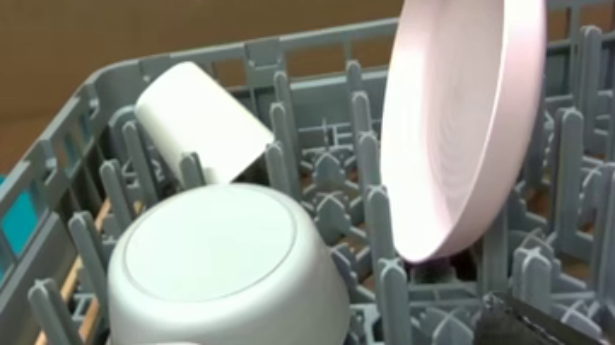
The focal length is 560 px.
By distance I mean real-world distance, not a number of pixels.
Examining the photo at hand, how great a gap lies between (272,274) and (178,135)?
0.166 m

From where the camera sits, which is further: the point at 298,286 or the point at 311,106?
the point at 311,106

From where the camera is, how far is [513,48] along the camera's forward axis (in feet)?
0.706

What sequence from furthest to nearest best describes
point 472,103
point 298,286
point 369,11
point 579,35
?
point 369,11 → point 579,35 → point 472,103 → point 298,286

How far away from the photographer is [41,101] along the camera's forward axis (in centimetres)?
64.6

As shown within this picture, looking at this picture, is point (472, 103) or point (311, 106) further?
point (311, 106)

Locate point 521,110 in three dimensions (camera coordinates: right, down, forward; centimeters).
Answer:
(7.6, -2.3, 21.6)

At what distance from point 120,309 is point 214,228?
0.055 m

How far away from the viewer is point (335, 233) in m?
0.383

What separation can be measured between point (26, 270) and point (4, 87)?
42.6 cm

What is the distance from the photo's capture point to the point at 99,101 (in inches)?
17.45

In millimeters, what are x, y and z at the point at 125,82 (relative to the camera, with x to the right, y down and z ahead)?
(-159, -78, 463)

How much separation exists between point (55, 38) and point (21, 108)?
0.117 metres

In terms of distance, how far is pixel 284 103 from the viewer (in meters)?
0.429

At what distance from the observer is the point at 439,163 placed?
1.069ft

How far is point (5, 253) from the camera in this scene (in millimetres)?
300

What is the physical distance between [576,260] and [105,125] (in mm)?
345

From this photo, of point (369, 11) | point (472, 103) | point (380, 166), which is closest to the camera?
point (472, 103)

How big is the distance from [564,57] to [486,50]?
0.203m

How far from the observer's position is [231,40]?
599 millimetres

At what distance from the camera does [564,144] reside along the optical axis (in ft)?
1.063

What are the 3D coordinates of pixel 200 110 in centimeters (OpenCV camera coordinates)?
(-7.2, -4.2, 36.5)

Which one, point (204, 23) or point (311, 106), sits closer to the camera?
point (311, 106)
